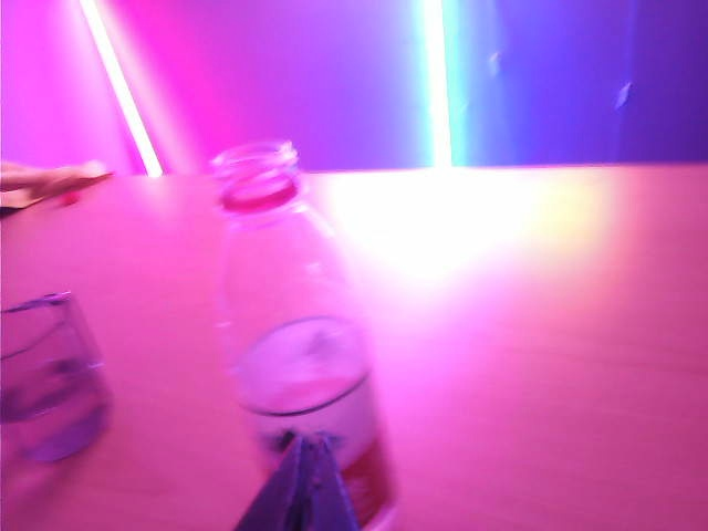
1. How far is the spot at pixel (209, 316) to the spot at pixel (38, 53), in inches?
83.5
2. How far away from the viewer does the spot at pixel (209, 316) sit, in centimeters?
52.2
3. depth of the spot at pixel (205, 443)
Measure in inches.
14.6
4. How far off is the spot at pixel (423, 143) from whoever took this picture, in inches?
79.5
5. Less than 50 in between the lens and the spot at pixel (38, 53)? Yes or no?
No.
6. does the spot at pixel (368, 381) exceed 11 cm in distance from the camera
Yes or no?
Yes.
